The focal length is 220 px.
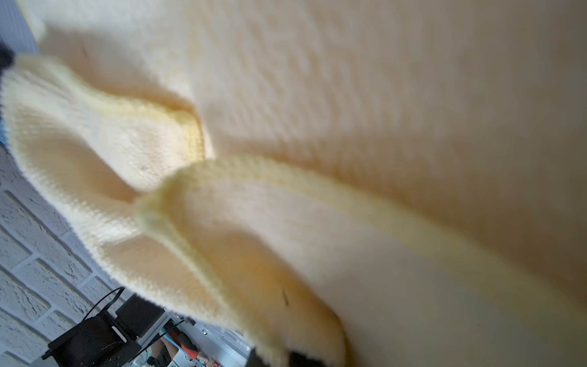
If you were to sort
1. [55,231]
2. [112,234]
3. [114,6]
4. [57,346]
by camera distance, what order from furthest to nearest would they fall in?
[55,231] → [57,346] → [112,234] → [114,6]

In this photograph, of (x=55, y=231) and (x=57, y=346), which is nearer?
(x=57, y=346)

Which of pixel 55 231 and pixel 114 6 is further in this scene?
pixel 55 231

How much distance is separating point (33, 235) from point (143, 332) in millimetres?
356

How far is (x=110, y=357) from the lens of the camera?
1.133 ft

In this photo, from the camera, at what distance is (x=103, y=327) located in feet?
1.20

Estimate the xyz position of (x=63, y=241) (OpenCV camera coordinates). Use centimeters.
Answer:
(-55.7, 13.0, 51.7)

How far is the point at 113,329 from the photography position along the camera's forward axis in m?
0.37

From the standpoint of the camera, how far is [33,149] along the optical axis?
0.264 feet

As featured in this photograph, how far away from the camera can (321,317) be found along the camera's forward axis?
0.266ft

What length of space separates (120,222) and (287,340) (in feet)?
0.25

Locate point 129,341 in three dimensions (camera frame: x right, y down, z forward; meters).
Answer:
(-0.284, 0.254, 0.374)

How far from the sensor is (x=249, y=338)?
0.242 ft

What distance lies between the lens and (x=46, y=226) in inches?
19.46

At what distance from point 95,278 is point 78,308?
0.07 metres

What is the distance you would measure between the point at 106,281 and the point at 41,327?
13.2 cm

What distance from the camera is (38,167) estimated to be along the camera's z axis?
82 mm
